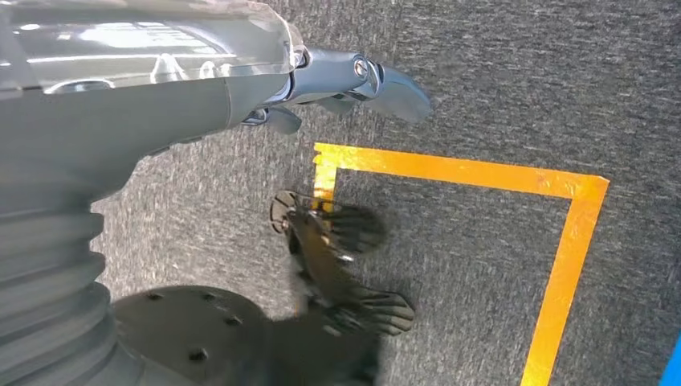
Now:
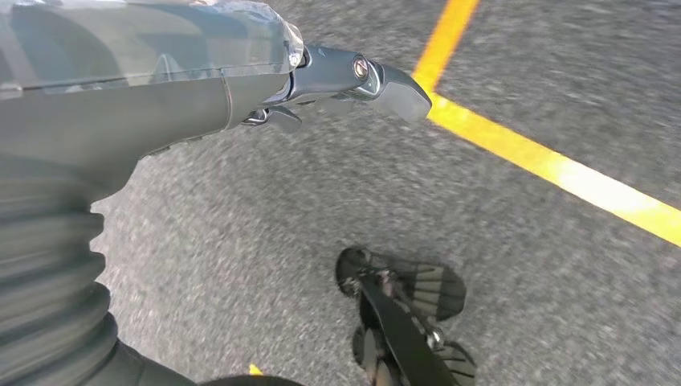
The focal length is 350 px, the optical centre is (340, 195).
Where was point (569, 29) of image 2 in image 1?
out of view
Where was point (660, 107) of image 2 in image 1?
[522, 46]
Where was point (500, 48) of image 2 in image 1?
out of view
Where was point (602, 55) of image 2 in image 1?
out of view
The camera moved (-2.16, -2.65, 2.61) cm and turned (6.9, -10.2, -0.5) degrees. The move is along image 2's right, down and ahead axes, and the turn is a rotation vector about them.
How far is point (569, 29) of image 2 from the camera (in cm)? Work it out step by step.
Same point in image 1: out of view, so can't triangulate
Depth ≈ 24.9 cm
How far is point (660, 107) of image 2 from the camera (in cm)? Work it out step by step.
Same point in image 1: (522, 46)
Lens distortion: small
Corrected for the turn = (522, 46) rotated by (-6.9, 10.2, 0.5) degrees = (600, 81)
Disparity in x = 600 - 660 = -60 px
Pixels from centre = 600 - 340 = 260 px
Depth = (focal length × move right - pixels from centre × move ahead) / disparity = (350 × (-2.16) - 260 × 2.61) / (-60) = (-756 - 678.6) / (-60) = -1434.6 / (-60) = 23.9 cm
